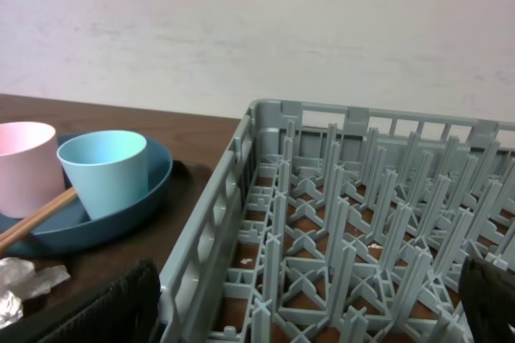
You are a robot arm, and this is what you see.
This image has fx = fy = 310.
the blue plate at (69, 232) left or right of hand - Left
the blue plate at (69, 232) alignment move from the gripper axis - Left: 0.200 m; down: 0.086 m
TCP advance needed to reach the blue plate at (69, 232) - 0.142 m
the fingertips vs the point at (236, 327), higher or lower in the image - Higher
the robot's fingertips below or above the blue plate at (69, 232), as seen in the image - Below
